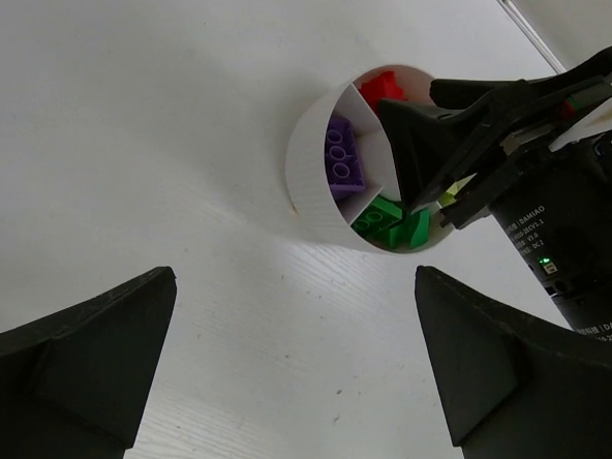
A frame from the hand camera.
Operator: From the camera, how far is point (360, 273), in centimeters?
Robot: 40.7 cm.
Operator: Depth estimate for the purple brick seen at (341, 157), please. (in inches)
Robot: 12.4 in.
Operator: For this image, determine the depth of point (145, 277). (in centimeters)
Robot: 13.1 cm.
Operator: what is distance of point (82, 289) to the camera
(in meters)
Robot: 0.302 m.
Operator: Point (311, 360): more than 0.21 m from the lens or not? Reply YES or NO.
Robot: YES.
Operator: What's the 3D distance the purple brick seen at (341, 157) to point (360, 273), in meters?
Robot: 0.139 m.
